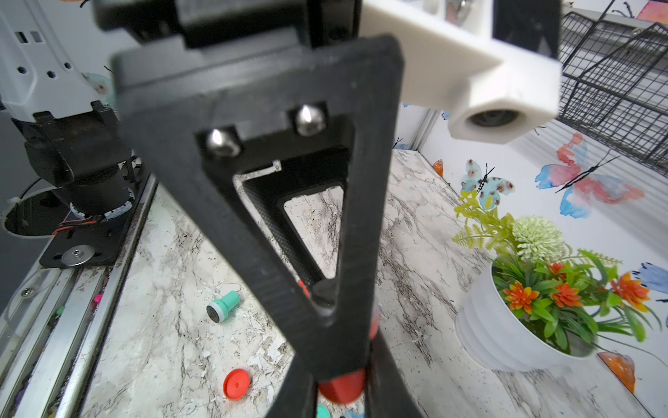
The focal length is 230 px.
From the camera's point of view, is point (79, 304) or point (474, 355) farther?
point (474, 355)

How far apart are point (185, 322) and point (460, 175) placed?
28.42 inches

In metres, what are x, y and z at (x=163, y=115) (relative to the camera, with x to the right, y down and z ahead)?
(-0.030, -0.015, 0.040)

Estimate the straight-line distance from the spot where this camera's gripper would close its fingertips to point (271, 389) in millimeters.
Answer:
228

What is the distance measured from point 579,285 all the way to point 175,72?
0.383 meters

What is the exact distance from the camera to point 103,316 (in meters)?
0.269

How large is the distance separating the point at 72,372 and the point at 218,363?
132 millimetres

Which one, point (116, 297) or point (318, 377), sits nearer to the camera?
point (318, 377)

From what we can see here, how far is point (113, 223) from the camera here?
337mm

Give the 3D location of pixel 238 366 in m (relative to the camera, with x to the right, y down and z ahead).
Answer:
(-0.112, 0.170, 0.267)

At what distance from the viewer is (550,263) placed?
0.283 m

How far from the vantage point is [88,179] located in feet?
0.988

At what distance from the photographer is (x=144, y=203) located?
38.6cm

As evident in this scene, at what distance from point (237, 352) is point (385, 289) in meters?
0.231

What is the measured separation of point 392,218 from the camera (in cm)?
52.2

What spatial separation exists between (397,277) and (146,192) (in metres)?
0.457

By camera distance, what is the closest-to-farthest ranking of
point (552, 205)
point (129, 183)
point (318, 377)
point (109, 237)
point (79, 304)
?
point (318, 377)
point (79, 304)
point (109, 237)
point (129, 183)
point (552, 205)

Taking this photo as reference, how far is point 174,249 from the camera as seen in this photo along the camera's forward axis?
347mm

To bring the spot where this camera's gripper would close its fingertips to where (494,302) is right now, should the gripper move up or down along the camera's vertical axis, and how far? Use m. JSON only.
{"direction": "down", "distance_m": 0.059}

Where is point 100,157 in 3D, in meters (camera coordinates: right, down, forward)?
(-0.287, -0.057, 0.284)

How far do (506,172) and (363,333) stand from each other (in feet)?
2.171

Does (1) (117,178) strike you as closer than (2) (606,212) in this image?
Yes

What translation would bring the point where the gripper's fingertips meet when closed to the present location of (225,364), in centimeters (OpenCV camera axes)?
(-12.7, 11.6, 17.1)

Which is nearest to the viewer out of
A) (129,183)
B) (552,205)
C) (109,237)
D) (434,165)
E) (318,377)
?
(318,377)

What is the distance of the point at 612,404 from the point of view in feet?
1.135

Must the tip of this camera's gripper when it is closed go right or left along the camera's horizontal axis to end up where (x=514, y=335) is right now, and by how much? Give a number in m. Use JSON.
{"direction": "right", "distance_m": 0.204}

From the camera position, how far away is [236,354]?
0.275 m
